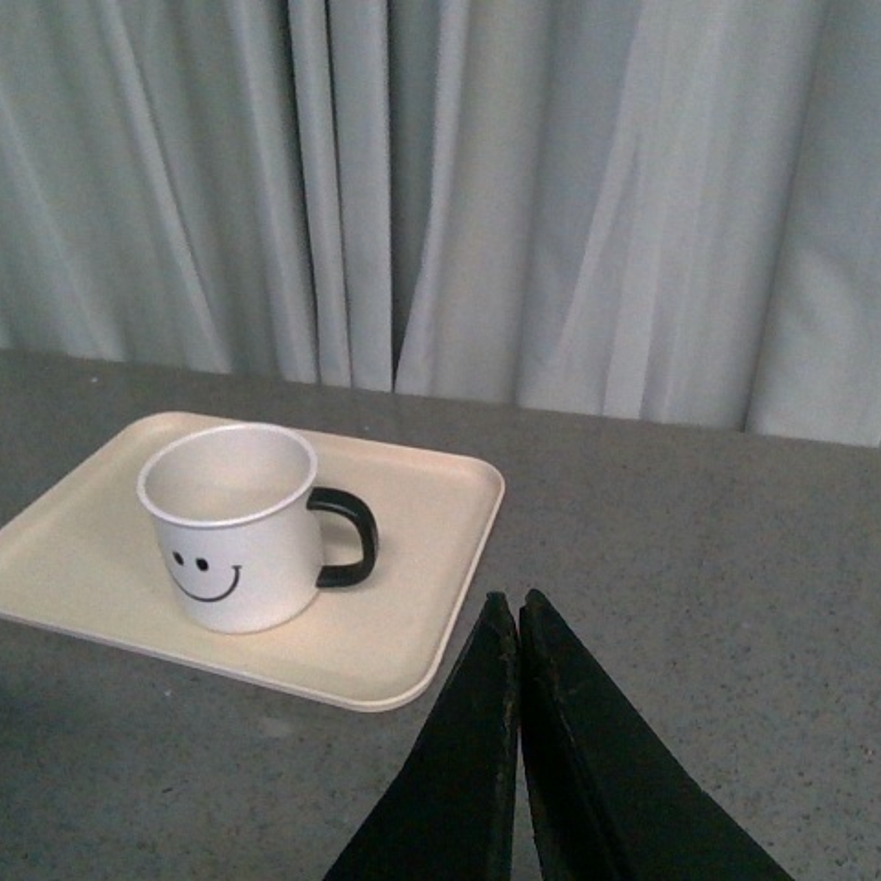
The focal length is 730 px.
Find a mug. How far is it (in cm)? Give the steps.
Pixel: (230, 496)
Edges: (225, 427), (297, 614)
Apparent span = √((297 - 225)² + (614 - 427)²) = 200 px
Physical span ≈ 11.5 cm
Depth = focal length · physical span / apparent span = 730 · 11.5 / 200 = 42.0 cm
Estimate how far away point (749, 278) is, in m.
0.549
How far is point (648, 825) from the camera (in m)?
0.061
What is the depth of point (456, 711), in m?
0.074
